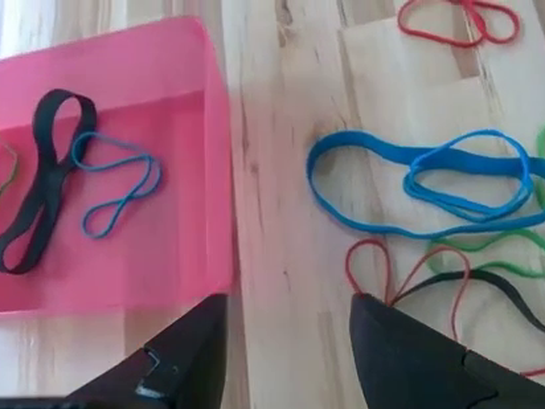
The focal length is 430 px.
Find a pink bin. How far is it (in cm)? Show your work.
Position in the image: (144, 70)
Opposite edges: (34, 52), (46, 314)
Size in the image = sqrt((46 - 34)^2 + (314 - 52)^2) = 262 px
Actual size ≈ 18.9 cm
Depth = focal length * actual size / size in the image = 430 * 18.9 / 262 = 31.0 cm
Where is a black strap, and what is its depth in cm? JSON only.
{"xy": [41, 200], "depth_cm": 33.7}
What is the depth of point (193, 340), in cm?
7.7
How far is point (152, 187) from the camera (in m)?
0.321
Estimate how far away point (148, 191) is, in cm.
32.1
